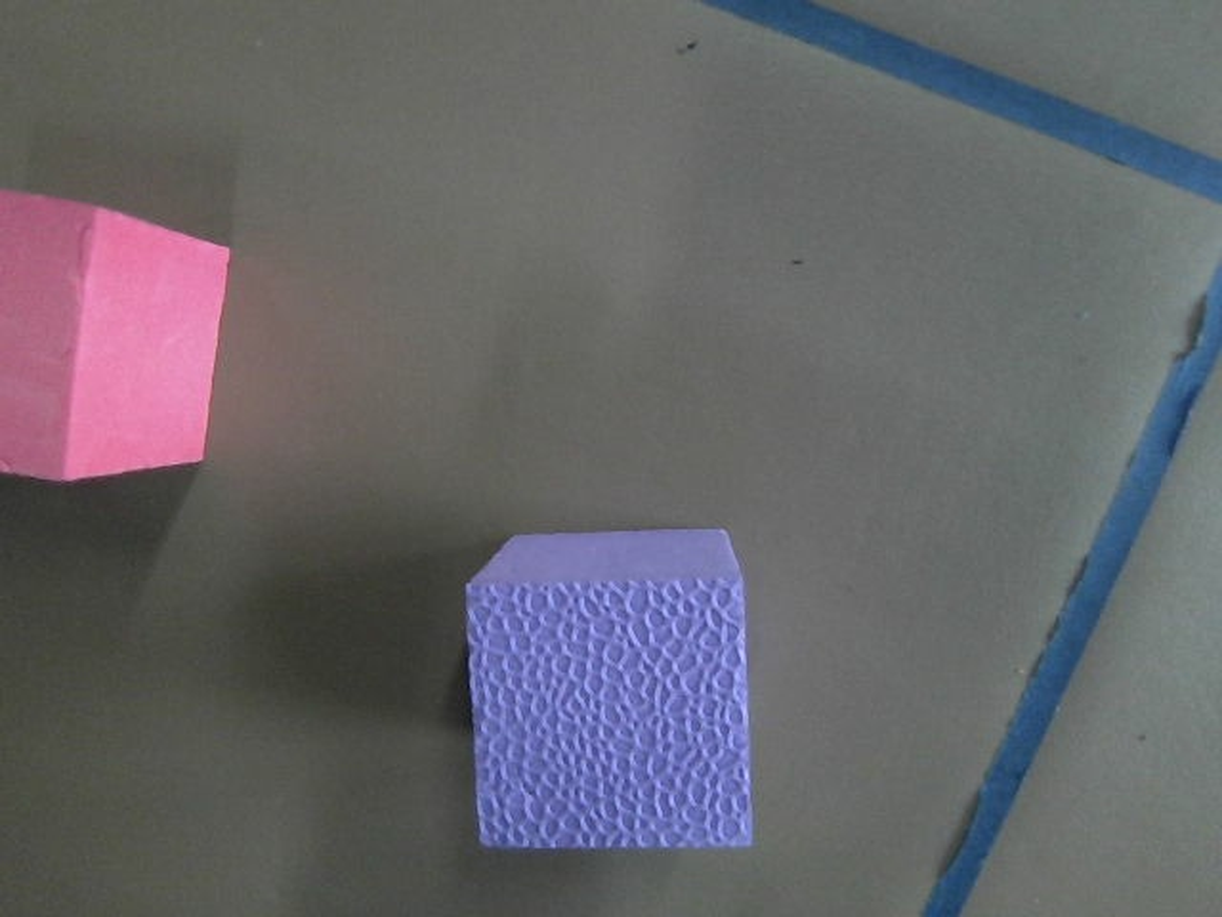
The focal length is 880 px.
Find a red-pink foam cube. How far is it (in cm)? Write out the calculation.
Location: (107, 342)
Opposite edges: (115, 213), (115, 474)
Size in the image = 474 - 213 = 261 px
Real size: about 6.3 cm
Depth = focal length * real size / size in the image = 880 * 6.3 / 261 = 21.2 cm
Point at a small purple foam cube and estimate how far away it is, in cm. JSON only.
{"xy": [611, 719], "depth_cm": 19.7}
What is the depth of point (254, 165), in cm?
24.9
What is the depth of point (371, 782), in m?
0.263
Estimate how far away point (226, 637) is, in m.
0.261
